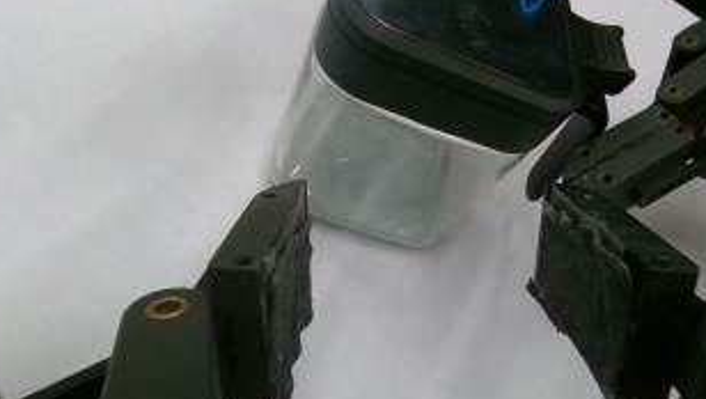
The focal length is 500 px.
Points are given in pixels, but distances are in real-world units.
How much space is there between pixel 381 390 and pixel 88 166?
12.2 cm

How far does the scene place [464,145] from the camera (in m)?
0.146

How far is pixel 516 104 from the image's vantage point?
129mm

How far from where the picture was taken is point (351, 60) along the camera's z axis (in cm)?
13.5

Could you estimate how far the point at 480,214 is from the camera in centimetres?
21.7

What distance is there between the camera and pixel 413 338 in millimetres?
175

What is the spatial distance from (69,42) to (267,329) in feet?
0.552

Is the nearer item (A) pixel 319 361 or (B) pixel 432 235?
(A) pixel 319 361

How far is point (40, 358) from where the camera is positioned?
13.6 centimetres

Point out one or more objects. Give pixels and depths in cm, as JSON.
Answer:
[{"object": "black clip-on lid", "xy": [464, 8], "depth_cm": 14.0}]

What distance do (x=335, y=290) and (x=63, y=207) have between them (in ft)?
0.299

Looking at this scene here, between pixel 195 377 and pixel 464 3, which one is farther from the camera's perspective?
pixel 464 3

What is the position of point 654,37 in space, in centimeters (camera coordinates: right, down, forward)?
(23.1, -12.4, 37.1)

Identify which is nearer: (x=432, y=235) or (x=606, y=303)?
(x=606, y=303)

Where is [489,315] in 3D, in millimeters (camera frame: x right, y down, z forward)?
(53, 45, 190)

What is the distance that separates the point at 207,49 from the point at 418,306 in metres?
0.137

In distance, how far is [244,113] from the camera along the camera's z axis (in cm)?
20.3

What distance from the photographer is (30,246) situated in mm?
150
